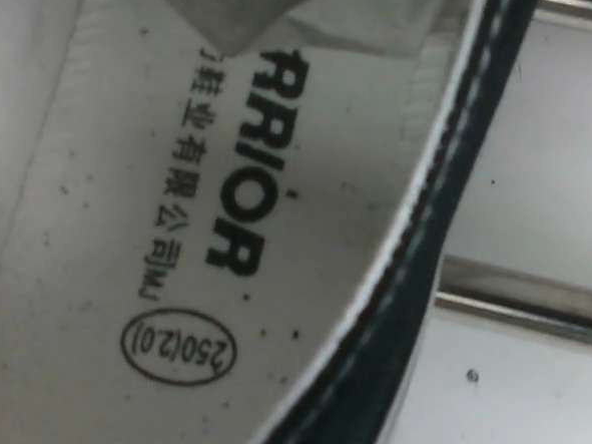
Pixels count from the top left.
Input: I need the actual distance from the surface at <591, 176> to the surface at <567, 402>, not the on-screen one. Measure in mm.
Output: About 60 mm.
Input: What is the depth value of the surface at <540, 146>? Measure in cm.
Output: About 23.9 cm.
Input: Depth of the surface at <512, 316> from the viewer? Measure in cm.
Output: About 22.8 cm.
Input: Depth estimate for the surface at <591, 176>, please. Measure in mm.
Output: About 235 mm.
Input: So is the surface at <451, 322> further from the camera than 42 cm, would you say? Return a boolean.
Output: False
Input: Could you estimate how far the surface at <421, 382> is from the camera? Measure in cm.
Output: About 22.7 cm.
